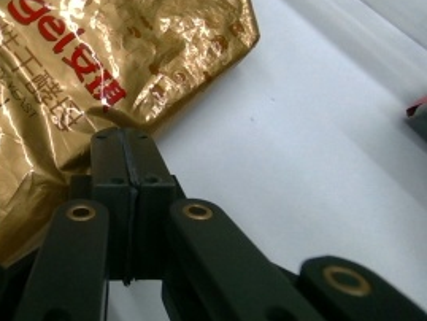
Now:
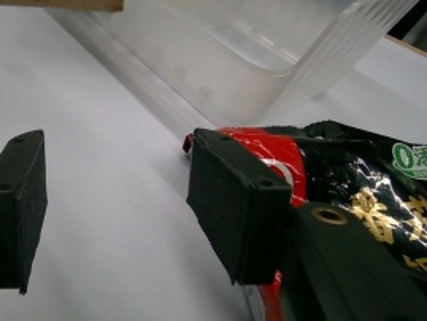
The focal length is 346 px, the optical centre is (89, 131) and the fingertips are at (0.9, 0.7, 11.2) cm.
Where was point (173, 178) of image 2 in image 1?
[381, 152]
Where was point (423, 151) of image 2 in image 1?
out of view
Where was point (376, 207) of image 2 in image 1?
out of view
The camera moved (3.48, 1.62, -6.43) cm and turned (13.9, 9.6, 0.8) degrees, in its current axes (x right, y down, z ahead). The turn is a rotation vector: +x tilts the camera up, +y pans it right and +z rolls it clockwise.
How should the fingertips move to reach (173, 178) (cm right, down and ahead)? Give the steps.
In image 1: (381, 152)
Lens distortion: small
Without the rotation = (381, 152) rotated by (-13.9, -9.6, -0.8) degrees = (303, 228)
Shift in x = 303 - 173 = 130 px
Pixels from centre = 303 - 89 = 214 px
Depth = (focal length * move right - pixels from centre * move ahead) / shift = (346 * 3.48 - 214 * (-6.43)) / 130 = (1204.08 - (-1376.02)) / 130 = 2580.1 / 130 = 19.8 cm
Right of the camera = (x - centre x) * depth / focal length = (173 - 89) * 19.8 / 346 = 4.8 cm
Down from the camera = (y - centre y) * depth / focal length = (178 - 131) * 19.8 / 346 = 2.7 cm
Offset = (right, down, depth) - fingertips = (4.8, 2.7, 19.8) - (0.9, 0.7, 11.2) = (3.9, 2.0, 8.6) cm
Between the fingers? no
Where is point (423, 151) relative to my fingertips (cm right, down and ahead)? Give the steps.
In image 1: out of view, so can't triangulate
Estimated depth ≈ 18.5 cm
Right of the camera = (x - centre x) * depth / focal length = (423 - 89) * 18.5 / 346 = 17.9 cm
Down from the camera = (y - centre y) * depth / focal length = (151 - 131) * 18.5 / 346 = 1.1 cm
Offset = (right, down, depth) - fingertips = (17.9, 1.1, 18.5) - (0.9, 0.7, 11.2) = (17.0, 0.4, 7.3) cm
Between the fingers? no
